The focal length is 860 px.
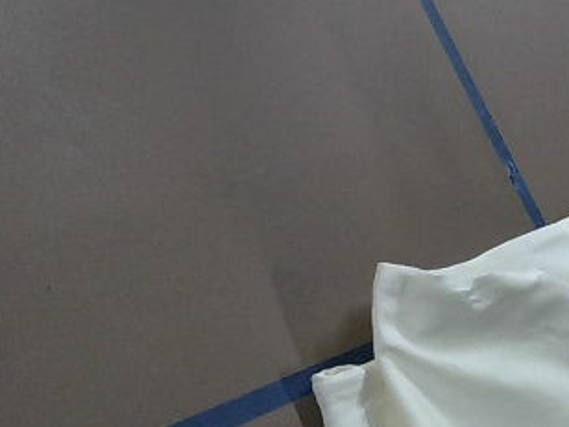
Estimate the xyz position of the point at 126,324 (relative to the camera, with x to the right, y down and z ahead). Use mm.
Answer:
(-57, 40, 308)

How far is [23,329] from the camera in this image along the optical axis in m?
0.287

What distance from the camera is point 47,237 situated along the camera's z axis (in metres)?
0.306

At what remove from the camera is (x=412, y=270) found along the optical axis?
34.4 centimetres

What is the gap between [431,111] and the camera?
1.465 ft

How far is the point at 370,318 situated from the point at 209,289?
7.8 cm

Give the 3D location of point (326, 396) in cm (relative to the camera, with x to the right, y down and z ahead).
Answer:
(1.6, 7.1, 33.1)

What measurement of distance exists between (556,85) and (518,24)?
0.043 metres

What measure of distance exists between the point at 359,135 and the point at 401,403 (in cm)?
13.6

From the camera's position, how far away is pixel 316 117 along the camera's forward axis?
0.401m

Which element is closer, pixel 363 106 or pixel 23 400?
pixel 23 400

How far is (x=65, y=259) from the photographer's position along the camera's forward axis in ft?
1.005

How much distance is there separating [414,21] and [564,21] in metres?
0.134

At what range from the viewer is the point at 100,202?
0.323 meters

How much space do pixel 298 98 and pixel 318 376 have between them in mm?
134

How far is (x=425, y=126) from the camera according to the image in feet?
1.444

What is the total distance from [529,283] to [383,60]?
15.1 cm

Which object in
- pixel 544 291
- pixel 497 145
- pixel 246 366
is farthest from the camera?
pixel 497 145

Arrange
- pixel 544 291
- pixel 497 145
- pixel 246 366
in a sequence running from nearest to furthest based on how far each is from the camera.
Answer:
pixel 246 366 < pixel 544 291 < pixel 497 145

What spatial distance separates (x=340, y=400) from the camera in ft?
1.091

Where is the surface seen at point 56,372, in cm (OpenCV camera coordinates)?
(-7.7, 5.4, 28.7)

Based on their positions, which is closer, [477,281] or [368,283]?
[477,281]

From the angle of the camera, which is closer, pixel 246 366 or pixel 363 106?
pixel 246 366
